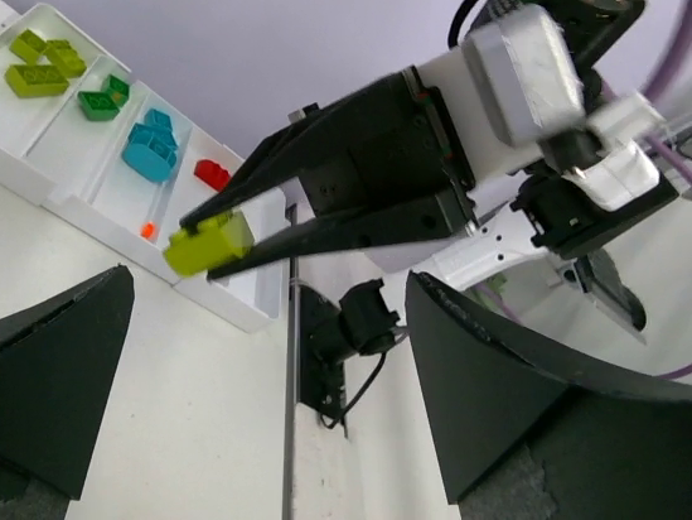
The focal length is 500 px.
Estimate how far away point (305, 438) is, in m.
0.594
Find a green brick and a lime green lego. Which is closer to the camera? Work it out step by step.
Green brick: at (96, 104), depth ≈ 61.7 cm
Lime green lego: at (222, 239), depth ≈ 23.2 cm
Depths: 23.2 < 61.7
Closer to the camera: lime green lego
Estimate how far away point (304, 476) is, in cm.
55.9
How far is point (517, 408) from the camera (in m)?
0.080
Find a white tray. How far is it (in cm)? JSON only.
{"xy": [54, 157], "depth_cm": 54.9}
